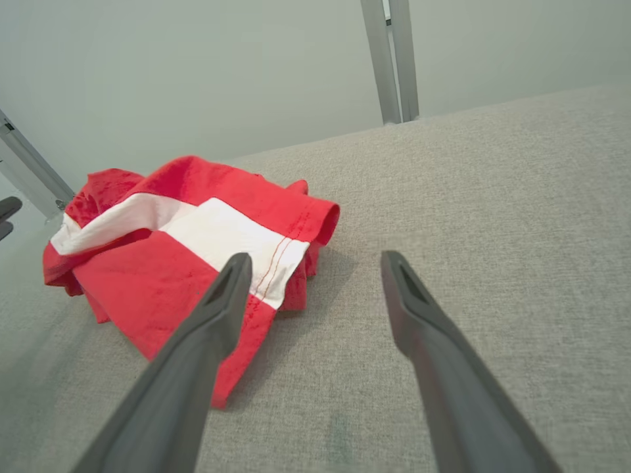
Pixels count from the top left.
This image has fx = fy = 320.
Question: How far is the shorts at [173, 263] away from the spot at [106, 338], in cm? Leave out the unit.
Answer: 12.2

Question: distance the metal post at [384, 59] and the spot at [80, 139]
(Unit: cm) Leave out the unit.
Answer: 80.2

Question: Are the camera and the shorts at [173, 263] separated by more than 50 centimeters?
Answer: no

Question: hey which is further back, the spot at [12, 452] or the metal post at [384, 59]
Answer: metal post at [384, 59]

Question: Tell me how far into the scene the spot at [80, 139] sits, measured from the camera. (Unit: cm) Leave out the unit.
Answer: 83.7

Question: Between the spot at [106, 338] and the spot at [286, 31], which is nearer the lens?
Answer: spot at [106, 338]

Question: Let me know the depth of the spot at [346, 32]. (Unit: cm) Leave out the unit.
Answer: 57.9

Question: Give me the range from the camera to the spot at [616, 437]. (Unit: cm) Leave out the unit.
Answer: 12.8

